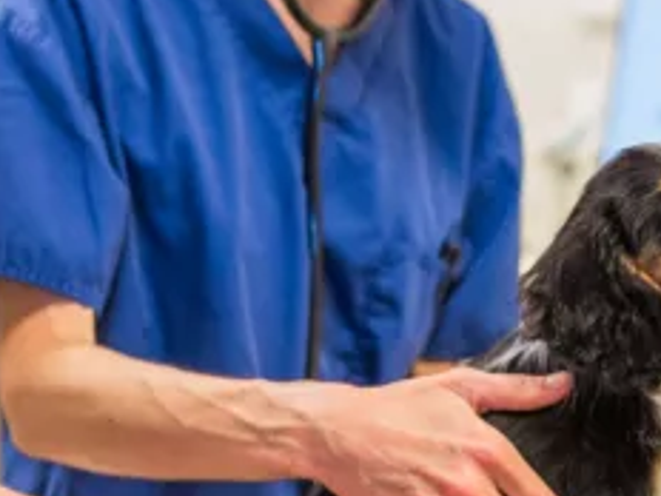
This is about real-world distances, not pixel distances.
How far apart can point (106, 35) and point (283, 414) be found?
12.9 inches

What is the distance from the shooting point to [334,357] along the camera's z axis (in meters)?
1.36

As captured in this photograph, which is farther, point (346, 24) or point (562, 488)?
point (346, 24)

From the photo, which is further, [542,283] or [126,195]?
[126,195]

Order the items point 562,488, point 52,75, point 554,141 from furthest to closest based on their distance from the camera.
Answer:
1. point 554,141
2. point 52,75
3. point 562,488

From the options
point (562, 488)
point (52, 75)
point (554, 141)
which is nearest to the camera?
point (562, 488)

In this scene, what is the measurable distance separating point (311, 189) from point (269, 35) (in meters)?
0.12

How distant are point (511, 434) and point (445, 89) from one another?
1.54 ft

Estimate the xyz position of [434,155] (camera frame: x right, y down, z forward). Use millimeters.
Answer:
(79, -70, 1423)

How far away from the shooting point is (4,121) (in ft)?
4.04

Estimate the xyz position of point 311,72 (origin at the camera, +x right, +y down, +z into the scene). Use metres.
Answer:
(-0.01, -0.13, 1.37)

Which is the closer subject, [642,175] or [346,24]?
[642,175]

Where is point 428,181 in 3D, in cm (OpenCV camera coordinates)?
(7, -5, 140)

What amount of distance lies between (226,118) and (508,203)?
25cm

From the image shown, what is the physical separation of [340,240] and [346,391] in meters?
0.25

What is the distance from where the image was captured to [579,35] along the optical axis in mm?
3358

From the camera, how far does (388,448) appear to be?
1041mm

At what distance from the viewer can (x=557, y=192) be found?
2861 millimetres

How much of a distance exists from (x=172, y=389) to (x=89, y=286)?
0.10 meters

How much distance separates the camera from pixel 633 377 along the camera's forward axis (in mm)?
1012

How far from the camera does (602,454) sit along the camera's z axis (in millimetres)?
1020

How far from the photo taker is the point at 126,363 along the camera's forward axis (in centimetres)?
120

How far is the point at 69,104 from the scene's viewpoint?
1.25 metres
